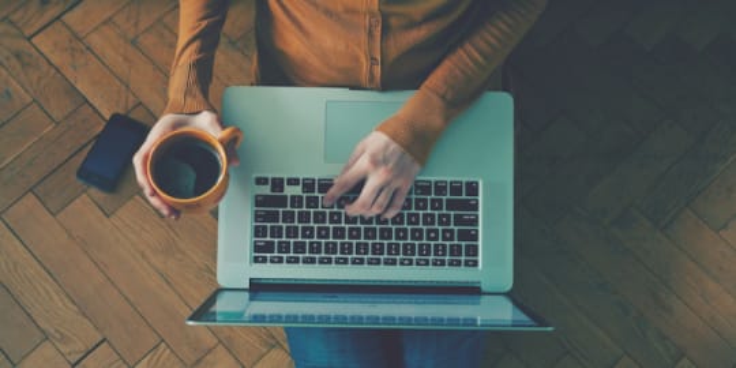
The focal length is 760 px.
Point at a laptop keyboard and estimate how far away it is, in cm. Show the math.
Position in the image: (367, 239)
Endpoints: (255, 222), (479, 228)
Span in the image = √((479 - 255)² + (228 - 222)²) = 224 px
Actual span ≈ 27.5 cm
Distance = focal length × actual span / span in the image = 760 × 27.5 / 224 = 93.3 cm
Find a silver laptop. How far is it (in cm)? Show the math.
Position in the image: (364, 251)
Endpoints: (222, 205), (511, 237)
Span in the image = √((511 - 222)² + (237 - 205)²) = 291 px
Actual span ≈ 35.8 cm
Distance = focal length × actual span / span in the image = 760 × 35.8 / 291 = 93.5 cm
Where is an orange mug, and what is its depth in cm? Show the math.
Position in the image: (191, 168)
Endpoints: (158, 196), (237, 128)
Span in the image = √((237 - 158)² + (196 - 128)²) = 104 px
Actual span ≈ 11.8 cm
Distance = focal length × actual span / span in the image = 760 × 11.8 / 104 = 86.2 cm
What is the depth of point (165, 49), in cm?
139.6
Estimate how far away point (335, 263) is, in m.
0.934
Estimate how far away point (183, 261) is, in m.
1.332
